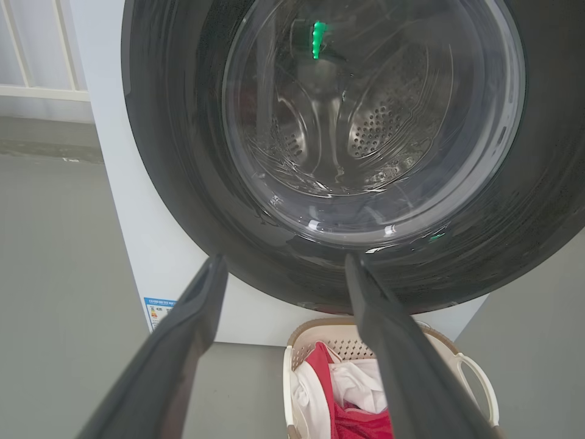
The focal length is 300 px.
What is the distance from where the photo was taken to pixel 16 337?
54.0 cm

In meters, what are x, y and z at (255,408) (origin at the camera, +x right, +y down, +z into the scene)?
(-0.064, 0.323, 0.515)

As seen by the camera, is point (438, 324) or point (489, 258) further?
point (438, 324)

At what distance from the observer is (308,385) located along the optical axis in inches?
16.87

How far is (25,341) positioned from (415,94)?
0.780 meters

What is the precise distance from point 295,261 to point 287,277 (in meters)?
0.030

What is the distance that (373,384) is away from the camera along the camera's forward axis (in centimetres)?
47.4

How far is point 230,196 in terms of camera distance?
408mm

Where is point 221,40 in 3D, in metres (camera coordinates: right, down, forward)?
(-0.078, -0.197, 0.318)

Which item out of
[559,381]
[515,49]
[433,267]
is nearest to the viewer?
[515,49]

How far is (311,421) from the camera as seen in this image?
410 mm

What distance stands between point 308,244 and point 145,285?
1.011ft

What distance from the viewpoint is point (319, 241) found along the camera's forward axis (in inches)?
17.81

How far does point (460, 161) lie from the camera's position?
39.5 centimetres

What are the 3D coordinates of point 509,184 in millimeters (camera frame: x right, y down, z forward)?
(261, -42, 363)

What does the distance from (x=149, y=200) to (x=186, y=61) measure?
212 mm

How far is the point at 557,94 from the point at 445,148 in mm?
125

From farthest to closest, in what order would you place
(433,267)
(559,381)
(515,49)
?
(559,381), (433,267), (515,49)

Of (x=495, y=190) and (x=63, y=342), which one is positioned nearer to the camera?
(x=495, y=190)

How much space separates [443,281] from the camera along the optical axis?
1.365 ft

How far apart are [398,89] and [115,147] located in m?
0.380

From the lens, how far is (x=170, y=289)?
535mm

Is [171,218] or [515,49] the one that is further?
[171,218]
